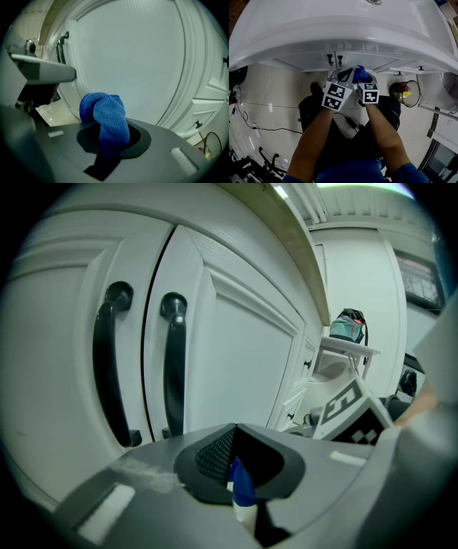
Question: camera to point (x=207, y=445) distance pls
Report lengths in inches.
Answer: approximately 2.5 inches

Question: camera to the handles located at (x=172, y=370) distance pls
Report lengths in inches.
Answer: approximately 2.2 inches

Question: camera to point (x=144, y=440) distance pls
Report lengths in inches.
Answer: approximately 2.8 inches

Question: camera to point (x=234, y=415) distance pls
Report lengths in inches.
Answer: approximately 6.0 inches

